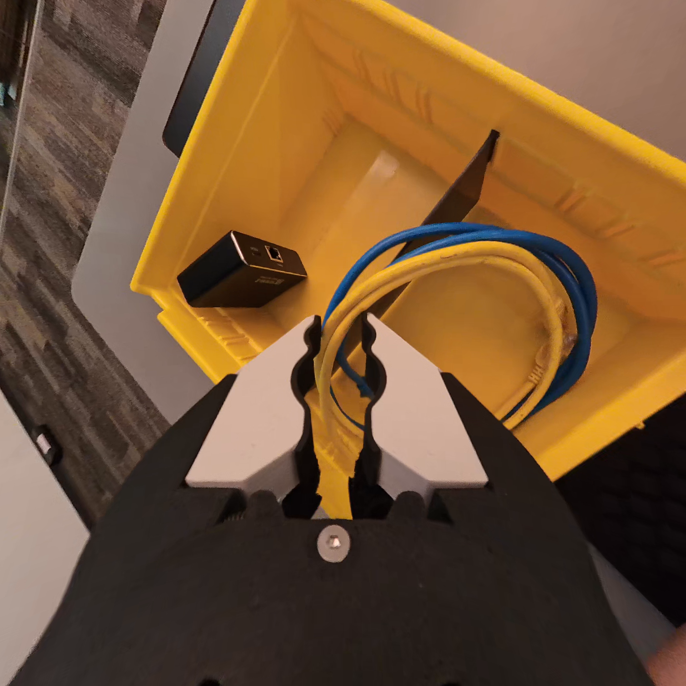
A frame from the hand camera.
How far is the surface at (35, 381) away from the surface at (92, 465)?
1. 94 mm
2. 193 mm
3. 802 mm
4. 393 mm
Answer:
3.
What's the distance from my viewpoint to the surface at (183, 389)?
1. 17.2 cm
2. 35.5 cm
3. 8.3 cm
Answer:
2.
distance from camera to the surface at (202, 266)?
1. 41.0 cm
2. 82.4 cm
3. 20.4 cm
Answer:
3.
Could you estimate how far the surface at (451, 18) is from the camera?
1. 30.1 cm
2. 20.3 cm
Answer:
2.
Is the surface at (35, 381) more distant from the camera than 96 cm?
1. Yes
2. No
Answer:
1.
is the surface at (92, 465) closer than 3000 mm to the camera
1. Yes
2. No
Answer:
1.
